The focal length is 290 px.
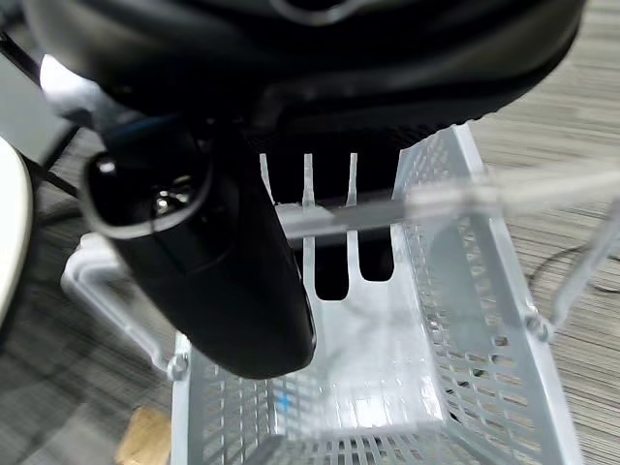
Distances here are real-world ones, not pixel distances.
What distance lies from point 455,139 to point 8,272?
64.6 centimetres

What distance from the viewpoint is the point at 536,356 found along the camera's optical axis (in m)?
0.192

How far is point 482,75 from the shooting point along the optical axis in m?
0.051

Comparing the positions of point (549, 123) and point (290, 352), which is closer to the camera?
point (290, 352)

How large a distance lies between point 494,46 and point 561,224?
78.1cm

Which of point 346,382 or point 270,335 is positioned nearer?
point 270,335

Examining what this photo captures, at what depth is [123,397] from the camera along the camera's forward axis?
70.5cm

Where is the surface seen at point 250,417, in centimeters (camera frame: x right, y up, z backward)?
(-5.7, -17.0, -28.1)

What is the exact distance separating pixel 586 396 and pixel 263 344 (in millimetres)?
699

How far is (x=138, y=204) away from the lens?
0.054 meters

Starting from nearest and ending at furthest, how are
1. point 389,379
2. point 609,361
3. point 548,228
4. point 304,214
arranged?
point 304,214
point 389,379
point 609,361
point 548,228

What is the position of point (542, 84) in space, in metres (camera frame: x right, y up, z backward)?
(0.657, 0.439, -0.815)

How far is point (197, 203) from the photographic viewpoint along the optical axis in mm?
51

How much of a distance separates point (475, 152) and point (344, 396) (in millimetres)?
319

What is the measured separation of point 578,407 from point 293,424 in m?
0.514

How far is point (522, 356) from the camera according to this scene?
0.199 metres

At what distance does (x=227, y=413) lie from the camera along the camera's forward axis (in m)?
0.250

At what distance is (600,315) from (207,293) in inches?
29.83

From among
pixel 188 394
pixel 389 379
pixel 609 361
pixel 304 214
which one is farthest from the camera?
pixel 609 361

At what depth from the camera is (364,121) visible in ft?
0.202

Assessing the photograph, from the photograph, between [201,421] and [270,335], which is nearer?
[270,335]

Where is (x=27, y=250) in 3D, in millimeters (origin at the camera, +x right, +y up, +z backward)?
(-455, -15, -468)

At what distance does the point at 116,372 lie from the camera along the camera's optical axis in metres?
0.740
